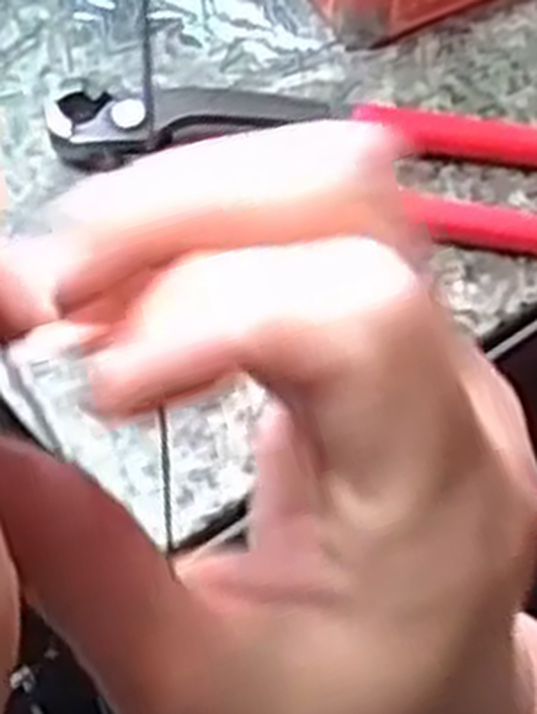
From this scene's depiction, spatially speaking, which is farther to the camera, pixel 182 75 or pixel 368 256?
pixel 182 75

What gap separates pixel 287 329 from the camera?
0.158 meters

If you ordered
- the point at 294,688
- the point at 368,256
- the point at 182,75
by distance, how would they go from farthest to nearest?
the point at 182,75
the point at 294,688
the point at 368,256

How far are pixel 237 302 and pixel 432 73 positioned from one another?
29.0 cm

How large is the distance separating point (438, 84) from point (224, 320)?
0.951 ft

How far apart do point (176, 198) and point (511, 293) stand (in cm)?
23.4

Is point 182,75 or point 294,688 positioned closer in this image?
point 294,688

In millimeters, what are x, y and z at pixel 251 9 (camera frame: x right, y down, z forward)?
(-6, -116, 440)

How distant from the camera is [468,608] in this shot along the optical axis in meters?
0.177

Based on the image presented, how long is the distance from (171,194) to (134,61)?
0.855 ft

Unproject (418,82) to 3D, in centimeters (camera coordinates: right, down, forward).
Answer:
(4.8, -8.9, 43.0)

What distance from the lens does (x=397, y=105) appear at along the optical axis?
425 millimetres

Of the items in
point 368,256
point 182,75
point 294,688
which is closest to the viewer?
point 368,256

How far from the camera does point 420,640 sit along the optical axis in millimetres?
179

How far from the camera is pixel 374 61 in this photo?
0.433 m

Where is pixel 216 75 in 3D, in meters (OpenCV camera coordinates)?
(-0.017, -0.092, 0.430)

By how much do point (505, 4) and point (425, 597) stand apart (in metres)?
0.310

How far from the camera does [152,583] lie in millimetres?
189

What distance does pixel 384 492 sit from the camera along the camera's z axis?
0.169m

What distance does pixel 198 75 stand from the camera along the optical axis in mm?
430

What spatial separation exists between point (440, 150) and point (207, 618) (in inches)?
10.04

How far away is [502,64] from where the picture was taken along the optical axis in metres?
0.433
